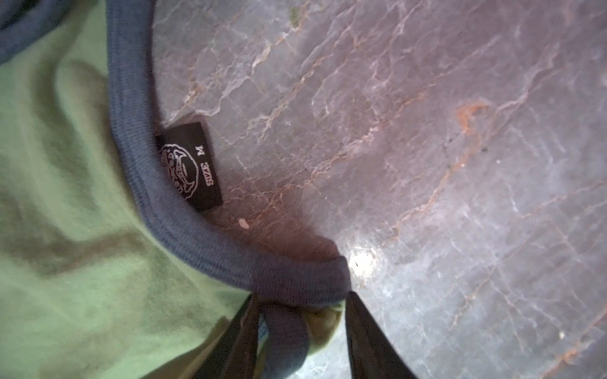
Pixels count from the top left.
What's the left-right, up-down, front-back correction to get the jaws on the small dark label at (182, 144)?
left by 55 mm, up by 58 mm and forward by 39 mm
